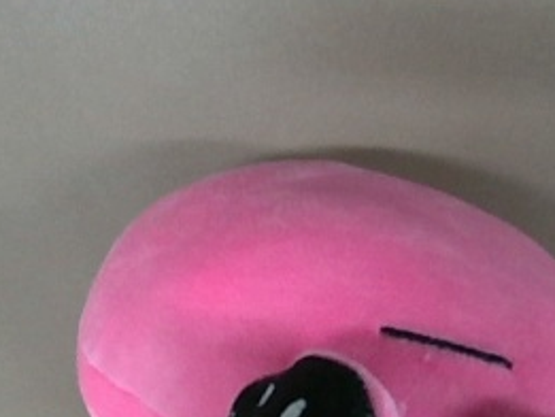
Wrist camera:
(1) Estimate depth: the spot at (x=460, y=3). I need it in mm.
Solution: 303 mm
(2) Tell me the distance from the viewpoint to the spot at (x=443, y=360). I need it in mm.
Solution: 195 mm
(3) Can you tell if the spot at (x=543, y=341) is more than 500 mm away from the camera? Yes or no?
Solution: No
